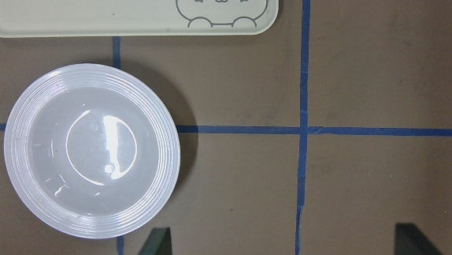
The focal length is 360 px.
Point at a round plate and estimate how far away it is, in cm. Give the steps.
Position in the image: (91, 148)
Edges: (91, 64), (91, 238)
Size in the image = 238 - 64 = 174 px
Actual size: about 22.4 cm
Depth = focal length * actual size / size in the image = 360 * 22.4 / 174 = 46.3 cm
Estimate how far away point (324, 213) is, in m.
0.495
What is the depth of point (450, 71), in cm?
47.1
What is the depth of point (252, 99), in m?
0.478
